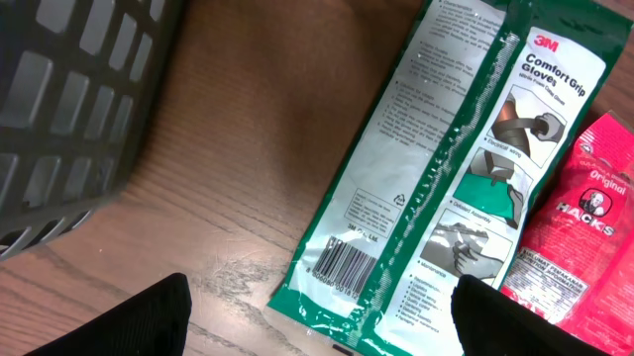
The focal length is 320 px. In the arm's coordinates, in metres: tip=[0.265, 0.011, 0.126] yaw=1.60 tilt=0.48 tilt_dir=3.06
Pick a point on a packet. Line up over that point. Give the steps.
Packet: at (498, 75)
Spot straight below the gripper: (307, 230)
Offset right in the picture: about 0.128 m
Offset up in the picture: about 0.106 m
Picture right, in the arm's axes = (cos(yaw), sin(yaw)) = (cos(1.60), sin(1.60)) = (-0.029, 1.000)
Picture up, in the arm's axes = (-sin(yaw), cos(yaw)) = (-1.000, -0.029)
Move = offset right * picture right + offset up * picture up = 0.128 * (-0.029, 1.000) + 0.106 * (-1.000, -0.029) = (-0.110, 0.125) m
Goal = tip + move = (0.265, 0.011) + (-0.110, 0.125) = (0.155, 0.136) m
Length of the move = sqrt((-0.110)^2 + 0.125^2) = 0.167 m
Lined up already (within 0.02 m)? 0.167 >= 0.02, so no
